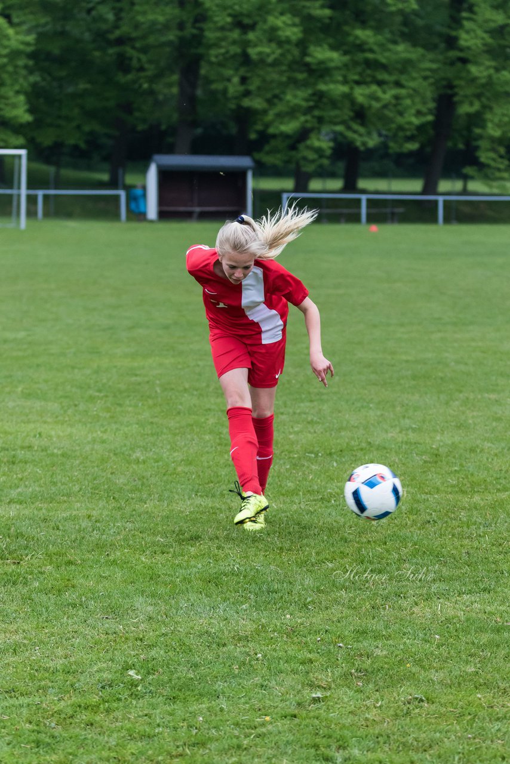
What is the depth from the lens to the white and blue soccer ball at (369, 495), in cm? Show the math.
Edge pixels: (344, 492), (402, 492)
Actual span parallel to the image plane ≈ 30.5 cm
Span in the image = 402 − 344 = 58 px
Focal length ≈ 970 px
Depth = focal length × actual span ÷ span in the image = 970 × 30.5 ÷ 58 = 510.1 cm
